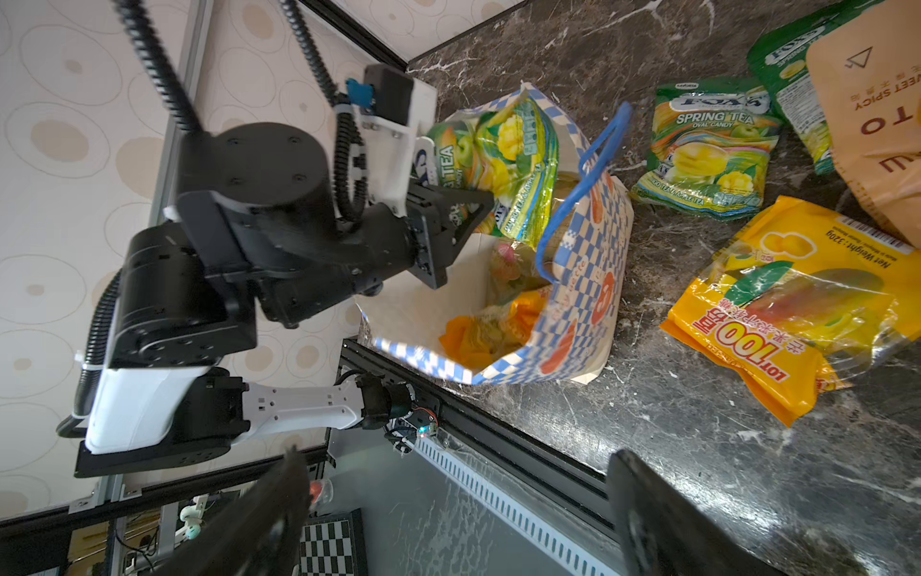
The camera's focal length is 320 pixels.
Input: If a hook dragged the yellow-orange gummy bag at x=801, y=306 horizontally until it reached the nearer side edge of the picture, would it move right or left? Format: JSON
Output: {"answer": "right"}
Input: Would turning the camera to the left make the green packet at x=714, y=125 drift toward the edge of the frame? Format: JSON
Output: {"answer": "yes"}
Input: To retreat from the green packet at x=714, y=125, should a gripper at the image's centre head right or left in the picture? Format: JSON
Output: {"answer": "left"}
